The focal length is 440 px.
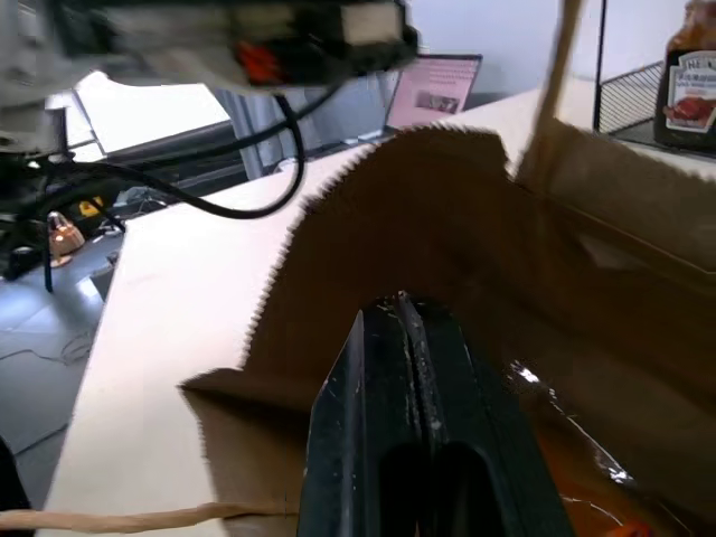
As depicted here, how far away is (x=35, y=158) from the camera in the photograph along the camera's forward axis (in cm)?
19.9

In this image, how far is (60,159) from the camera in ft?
0.68

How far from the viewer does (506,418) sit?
62 mm

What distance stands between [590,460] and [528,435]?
141 mm

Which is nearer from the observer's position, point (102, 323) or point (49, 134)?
point (49, 134)

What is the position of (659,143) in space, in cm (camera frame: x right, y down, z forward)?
(33.8, -13.7, 48.8)

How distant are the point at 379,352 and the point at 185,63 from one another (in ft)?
0.42

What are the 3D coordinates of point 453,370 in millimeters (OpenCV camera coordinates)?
(15, 16, 66)

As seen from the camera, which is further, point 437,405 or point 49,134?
point 49,134

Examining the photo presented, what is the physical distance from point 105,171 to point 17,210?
1.65 inches

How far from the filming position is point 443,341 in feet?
0.24

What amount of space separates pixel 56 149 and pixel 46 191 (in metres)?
0.02

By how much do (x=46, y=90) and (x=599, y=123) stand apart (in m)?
0.57

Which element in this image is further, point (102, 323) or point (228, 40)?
point (102, 323)

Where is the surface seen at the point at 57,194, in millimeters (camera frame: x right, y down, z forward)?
(-142, -35, 209)

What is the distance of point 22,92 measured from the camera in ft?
0.56

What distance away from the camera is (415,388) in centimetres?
6.5

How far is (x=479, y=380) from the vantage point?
0.07 metres

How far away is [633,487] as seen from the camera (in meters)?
0.17

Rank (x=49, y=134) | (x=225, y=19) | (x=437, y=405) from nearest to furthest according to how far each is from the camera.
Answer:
(x=437, y=405)
(x=225, y=19)
(x=49, y=134)

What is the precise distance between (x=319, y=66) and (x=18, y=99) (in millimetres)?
136

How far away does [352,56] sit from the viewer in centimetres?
11.4

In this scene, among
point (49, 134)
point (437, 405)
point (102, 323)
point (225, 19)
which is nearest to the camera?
point (437, 405)
